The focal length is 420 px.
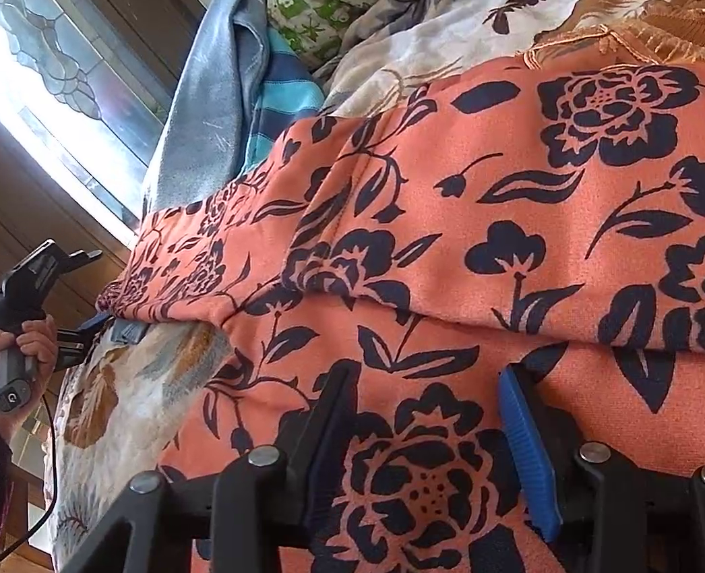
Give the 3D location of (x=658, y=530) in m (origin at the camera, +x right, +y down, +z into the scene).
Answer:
(0.057, 0.050, 0.054)

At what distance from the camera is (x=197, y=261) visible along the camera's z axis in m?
0.33

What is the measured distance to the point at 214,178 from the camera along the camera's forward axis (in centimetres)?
42.8

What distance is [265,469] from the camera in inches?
3.03

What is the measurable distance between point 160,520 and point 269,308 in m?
0.13

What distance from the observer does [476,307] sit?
11.9 centimetres

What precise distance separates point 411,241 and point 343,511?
9.5cm

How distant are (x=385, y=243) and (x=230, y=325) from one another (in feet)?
0.30

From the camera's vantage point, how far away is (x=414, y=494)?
99mm

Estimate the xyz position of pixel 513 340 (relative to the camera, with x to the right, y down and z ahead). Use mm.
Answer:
(46, 16, 113)

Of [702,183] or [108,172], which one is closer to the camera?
[702,183]

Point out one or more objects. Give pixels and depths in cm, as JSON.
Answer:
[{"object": "blue striped cloth", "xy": [276, 95], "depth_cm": 41.2}, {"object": "cream blanket", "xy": [418, 41], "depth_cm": 33.4}, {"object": "orange garment", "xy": [654, 209], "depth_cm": 9.6}]

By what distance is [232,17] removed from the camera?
39.4 centimetres

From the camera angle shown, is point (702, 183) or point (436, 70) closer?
point (702, 183)

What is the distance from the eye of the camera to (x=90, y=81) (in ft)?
2.53

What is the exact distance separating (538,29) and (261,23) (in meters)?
0.30

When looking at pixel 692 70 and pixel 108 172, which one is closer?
pixel 692 70

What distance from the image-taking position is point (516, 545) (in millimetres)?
77
